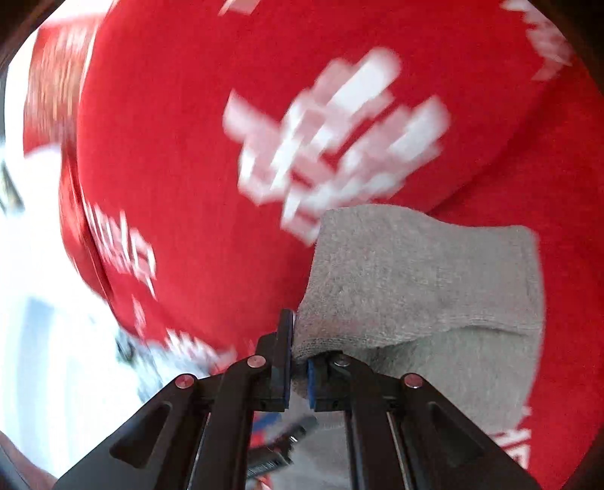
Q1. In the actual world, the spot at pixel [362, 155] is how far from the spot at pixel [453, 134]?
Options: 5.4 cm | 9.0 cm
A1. 9.0 cm

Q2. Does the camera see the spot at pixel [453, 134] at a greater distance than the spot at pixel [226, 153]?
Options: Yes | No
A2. No

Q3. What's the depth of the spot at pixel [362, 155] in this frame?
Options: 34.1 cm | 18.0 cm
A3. 18.0 cm

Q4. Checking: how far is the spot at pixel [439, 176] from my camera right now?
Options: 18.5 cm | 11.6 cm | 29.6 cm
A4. 18.5 cm

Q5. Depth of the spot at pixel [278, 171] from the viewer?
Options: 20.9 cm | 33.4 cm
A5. 20.9 cm

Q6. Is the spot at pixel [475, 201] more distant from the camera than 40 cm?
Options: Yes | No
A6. No

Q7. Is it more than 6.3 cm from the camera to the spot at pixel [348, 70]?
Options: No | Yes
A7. Yes

